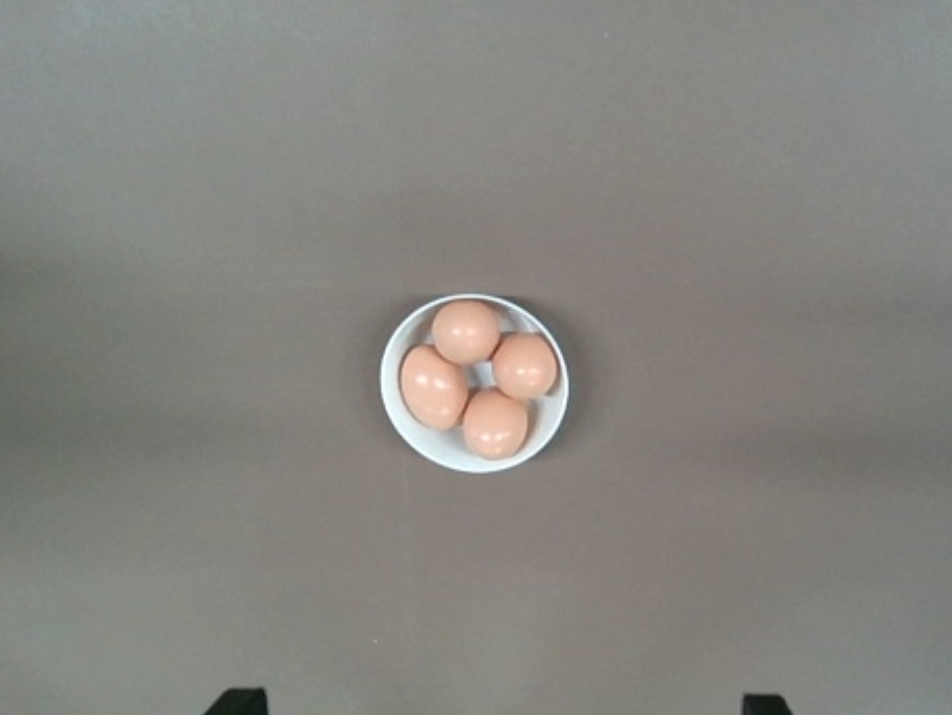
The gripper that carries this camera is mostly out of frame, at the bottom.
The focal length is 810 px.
**Question:** Work out where to send the fingers, relative to themselves, to reach the egg at pixel (432, 384).
**Answer:** Left by 7.0 centimeters; up by 4.0 centimeters; forward by 35.6 centimeters.

**Question:** How far are the pincers' tips from the white round bowl at pixel (442, 447)?
**Answer:** 38.1 centimeters.

